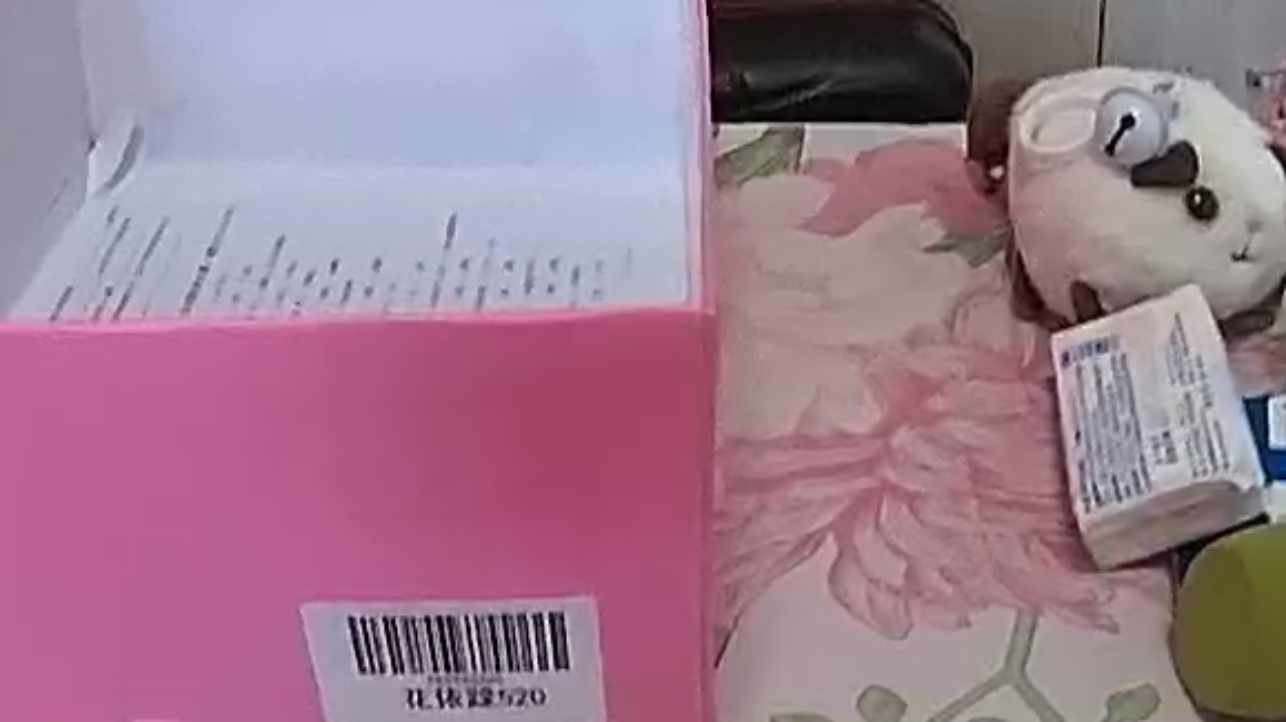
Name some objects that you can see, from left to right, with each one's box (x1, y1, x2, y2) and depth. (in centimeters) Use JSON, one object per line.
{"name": "white paper sheet", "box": [13, 158, 686, 322], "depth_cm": 49.9}
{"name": "small white box", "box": [1055, 287, 1266, 569], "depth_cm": 35.7}

